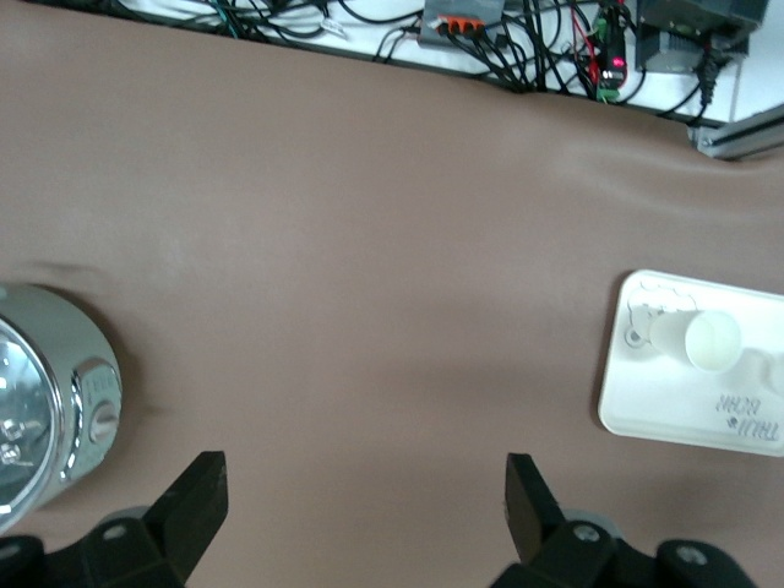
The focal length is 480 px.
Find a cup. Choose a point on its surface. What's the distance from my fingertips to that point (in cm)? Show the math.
Where the fingertips would meet: pixel (365, 478), depth ≈ 16.4 cm
Cup: pixel (701, 337), depth ≈ 55.4 cm
Forward = object depth - fingertip depth = 55.4 - 16.4 = 39.0 cm
Right of the fingertips ≈ 37.0 cm
Down from the fingertips ≈ -1.7 cm
Straight-line distance = √(forward² + right² + down²) = √(39.0² + 37.0² + (-1.7)²) = 53.8 cm
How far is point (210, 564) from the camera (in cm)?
58.1
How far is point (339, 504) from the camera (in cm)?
59.7
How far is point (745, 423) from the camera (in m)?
0.66
